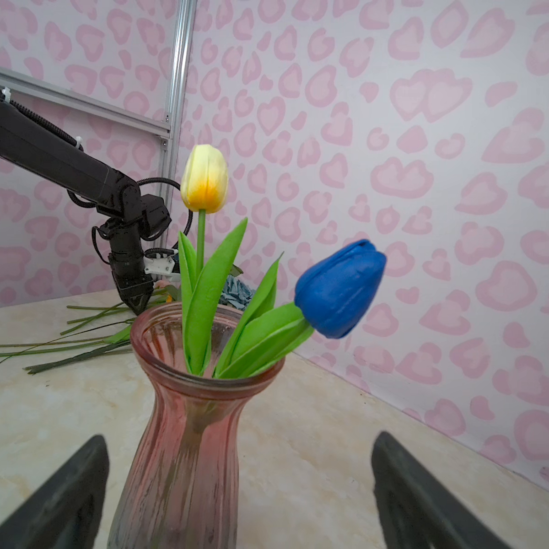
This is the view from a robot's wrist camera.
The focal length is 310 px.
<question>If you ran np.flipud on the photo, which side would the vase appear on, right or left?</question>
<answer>Left</answer>
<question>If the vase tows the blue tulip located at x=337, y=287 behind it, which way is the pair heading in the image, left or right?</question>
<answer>Left</answer>
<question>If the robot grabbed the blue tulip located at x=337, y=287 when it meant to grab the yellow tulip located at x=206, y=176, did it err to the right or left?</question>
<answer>Right</answer>
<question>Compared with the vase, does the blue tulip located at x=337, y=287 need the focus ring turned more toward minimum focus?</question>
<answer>Yes</answer>
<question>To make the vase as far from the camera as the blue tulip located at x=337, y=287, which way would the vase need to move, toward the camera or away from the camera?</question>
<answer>Toward the camera</answer>
